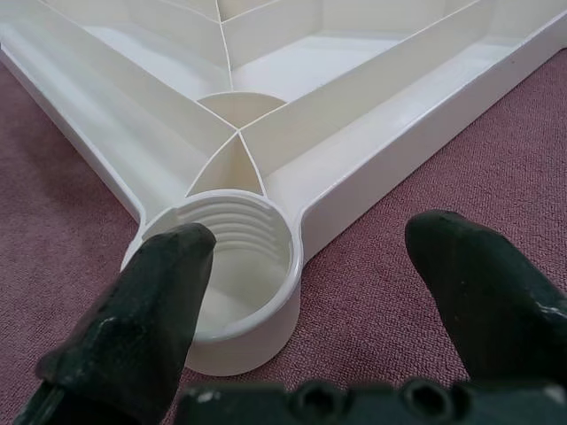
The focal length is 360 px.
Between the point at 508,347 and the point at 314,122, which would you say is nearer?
the point at 508,347

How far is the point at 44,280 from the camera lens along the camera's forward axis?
15.5cm

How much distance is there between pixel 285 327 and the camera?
0.360 ft

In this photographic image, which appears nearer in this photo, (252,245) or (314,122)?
(252,245)

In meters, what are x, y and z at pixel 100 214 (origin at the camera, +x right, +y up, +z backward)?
(-0.094, -0.003, -0.186)

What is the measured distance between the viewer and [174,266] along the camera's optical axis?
7.2 cm

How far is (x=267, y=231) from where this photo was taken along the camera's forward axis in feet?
0.398

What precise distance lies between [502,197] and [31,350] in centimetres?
20.8

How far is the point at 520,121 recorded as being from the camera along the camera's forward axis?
0.680 ft

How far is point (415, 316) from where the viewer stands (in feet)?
0.430

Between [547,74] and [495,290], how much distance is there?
24.4 centimetres

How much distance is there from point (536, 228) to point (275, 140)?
119mm

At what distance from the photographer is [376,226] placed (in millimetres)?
162

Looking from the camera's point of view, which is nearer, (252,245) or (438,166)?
(252,245)

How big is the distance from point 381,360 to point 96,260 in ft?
0.417

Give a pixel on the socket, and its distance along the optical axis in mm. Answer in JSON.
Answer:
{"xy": [235, 261], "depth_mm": 132}

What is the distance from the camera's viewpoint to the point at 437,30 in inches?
8.80

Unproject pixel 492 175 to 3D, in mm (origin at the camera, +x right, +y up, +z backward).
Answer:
(105, 16, -178)
